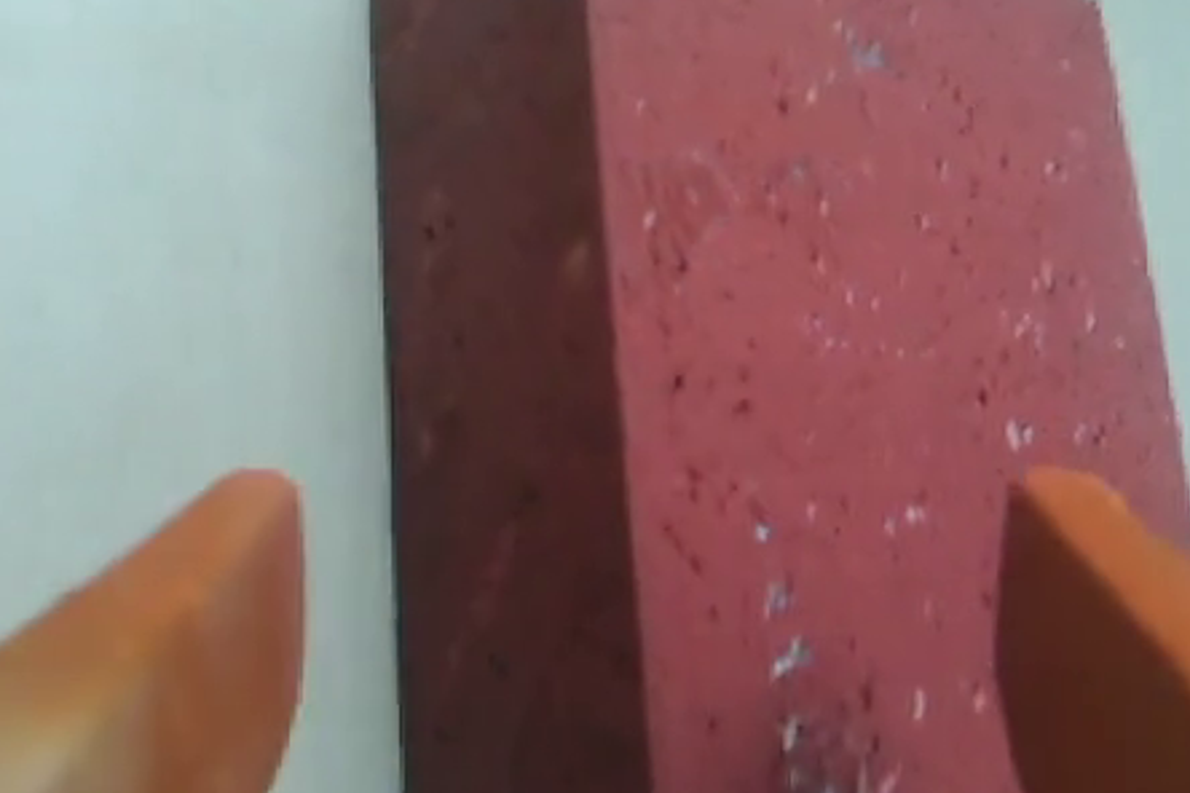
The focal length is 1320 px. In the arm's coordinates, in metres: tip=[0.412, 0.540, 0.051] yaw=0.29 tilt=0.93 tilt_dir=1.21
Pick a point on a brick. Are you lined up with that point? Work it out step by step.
Brick: pixel (837, 333)
Going straight down, the gripper lands at: (332, 600)
Gap right in the picture ≈ 0.036 m
Gap up in the picture ≈ 0.031 m
Picture right, in the arm's axes = (cos(yaw), sin(yaw)) = (cos(0.29), sin(0.29)) = (0.958, 0.286)
Picture up, in the arm's axes = (-sin(yaw), cos(yaw)) = (-0.286, 0.958)
Move = gap right · picture right + gap up · picture up = 0.036 · (0.958, 0.286) + 0.031 · (-0.286, 0.958) = (0.026, 0.040) m
Target = tip + move = (0.412, 0.540) + (0.026, 0.040) = (0.438, 0.580) m
Distance to move = √(0.026² + 0.040²) = 0.048 m
Lined up (within 0.02 m)? 0.048 ≥ 0.02, so no
